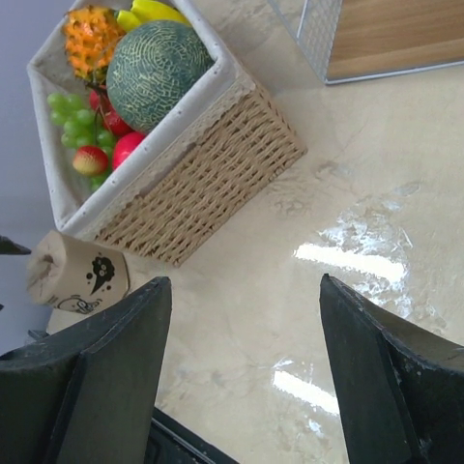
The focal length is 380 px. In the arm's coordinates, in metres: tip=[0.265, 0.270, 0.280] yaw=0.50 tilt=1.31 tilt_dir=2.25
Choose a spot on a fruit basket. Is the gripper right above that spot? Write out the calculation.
Fruit basket: pixel (223, 142)
Spot straight below the gripper: (407, 344)
Offset right in the picture ~ -0.129 m
Offset up in the picture ~ 0.204 m
Picture right, in the arm's axes = (cos(yaw), sin(yaw)) = (cos(0.50), sin(0.50)) = (0.878, 0.479)
Picture up, in the arm's axes = (-sin(yaw), cos(yaw)) = (-0.479, 0.878)
Move = offset right * picture right + offset up * picture up = -0.129 * (0.878, 0.479) + 0.204 * (-0.479, 0.878) = (-0.211, 0.117) m
New position = tip + move = (0.265, 0.270) + (-0.211, 0.117) = (0.054, 0.387) m
Length of the move = sqrt((-0.211)**2 + 0.117**2) = 0.241 m
Lined up (within 0.02 m)? 0.241 >= 0.02, so no
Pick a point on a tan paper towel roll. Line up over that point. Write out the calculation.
Tan paper towel roll: pixel (77, 275)
Spot straight below the gripper: (407, 344)
Offset right in the picture ~ -0.396 m
Offset up in the picture ~ 0.106 m
Picture right, in the arm's axes = (cos(yaw), sin(yaw)) = (cos(0.50), sin(0.50)) = (0.878, 0.479)
Picture up, in the arm's axes = (-sin(yaw), cos(yaw)) = (-0.479, 0.878)
Move = offset right * picture right + offset up * picture up = -0.396 * (0.878, 0.479) + 0.106 * (-0.479, 0.878) = (-0.398, -0.097) m
New position = tip + move = (0.265, 0.270) + (-0.398, -0.097) = (-0.133, 0.173) m
Length of the move = sqrt((-0.398)**2 + (-0.097)**2) = 0.410 m
Lined up already (within 0.02 m)? 0.410 >= 0.02, so no
